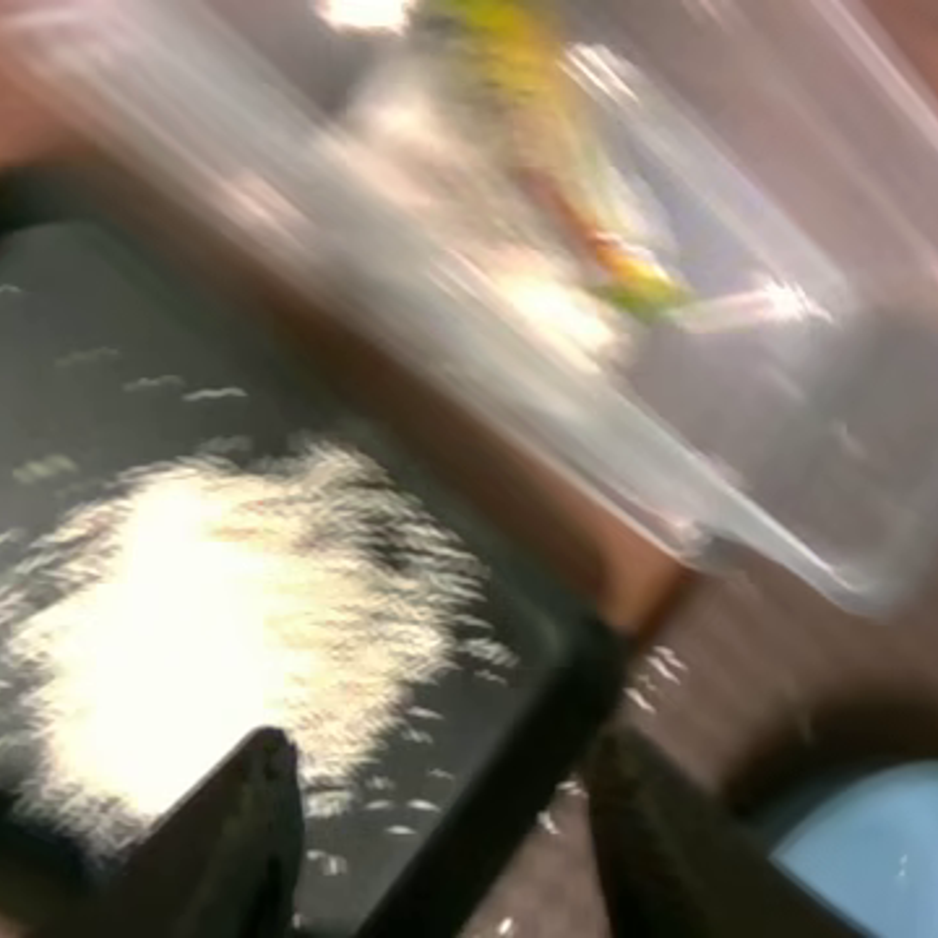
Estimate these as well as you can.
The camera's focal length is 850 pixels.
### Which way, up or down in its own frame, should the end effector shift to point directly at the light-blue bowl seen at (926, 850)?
down

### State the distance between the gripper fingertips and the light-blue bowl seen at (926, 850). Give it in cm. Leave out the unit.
41

